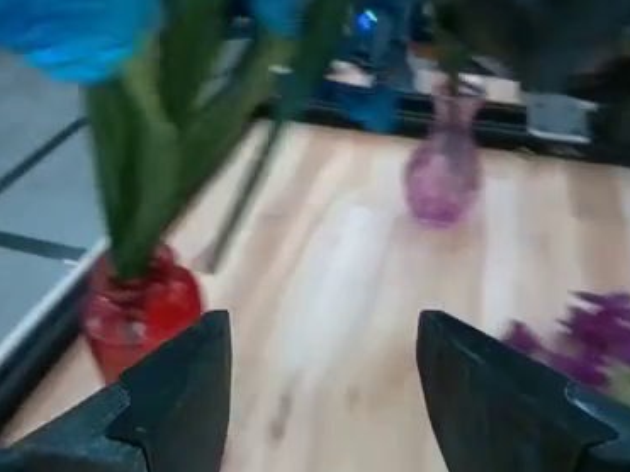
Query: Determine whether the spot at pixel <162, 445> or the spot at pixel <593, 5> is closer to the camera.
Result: The spot at pixel <162, 445>.
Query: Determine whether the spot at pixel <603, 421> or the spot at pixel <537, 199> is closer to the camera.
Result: The spot at pixel <603, 421>.
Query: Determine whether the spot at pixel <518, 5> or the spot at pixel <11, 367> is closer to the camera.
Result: The spot at pixel <518, 5>.
